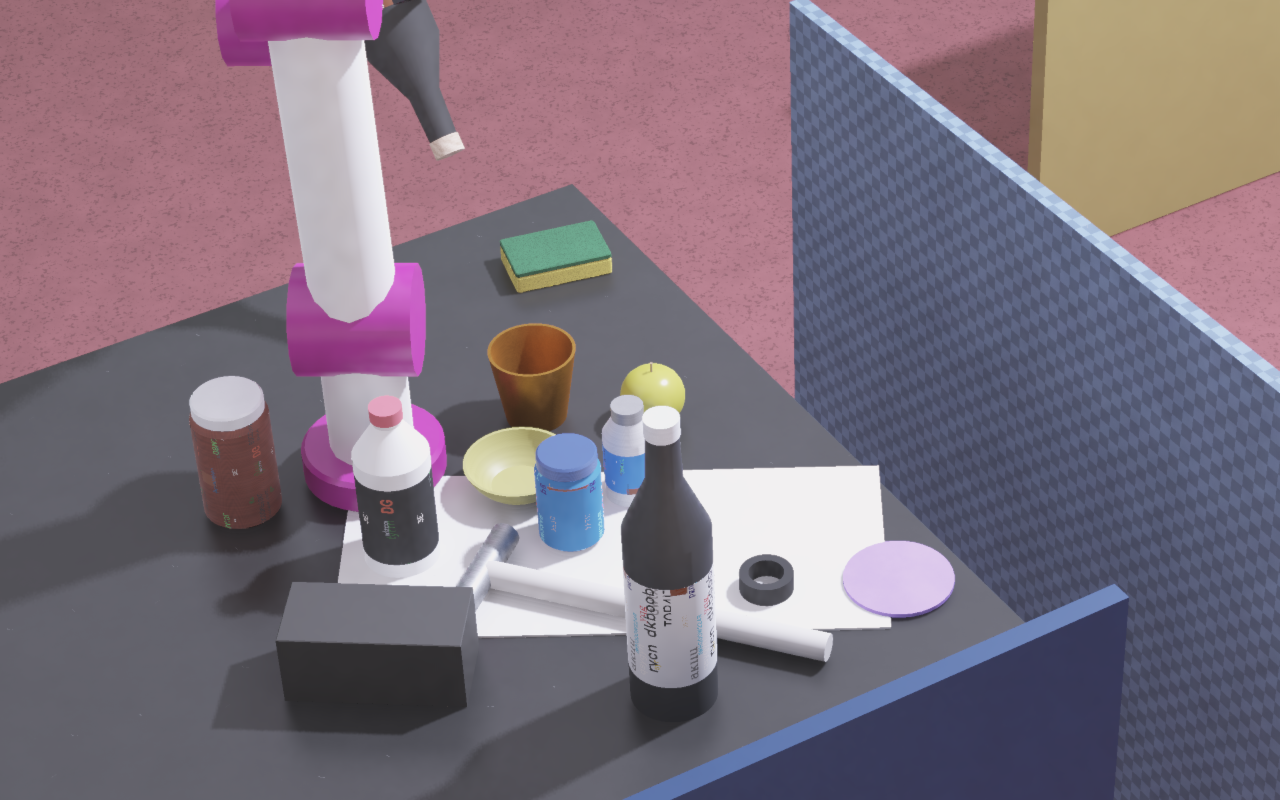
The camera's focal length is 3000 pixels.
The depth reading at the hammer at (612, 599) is 8.7 feet.
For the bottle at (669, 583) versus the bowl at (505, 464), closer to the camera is the bottle.
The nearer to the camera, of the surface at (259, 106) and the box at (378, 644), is the box at (378, 644).
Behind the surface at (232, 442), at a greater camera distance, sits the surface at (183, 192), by 6.6 feet.
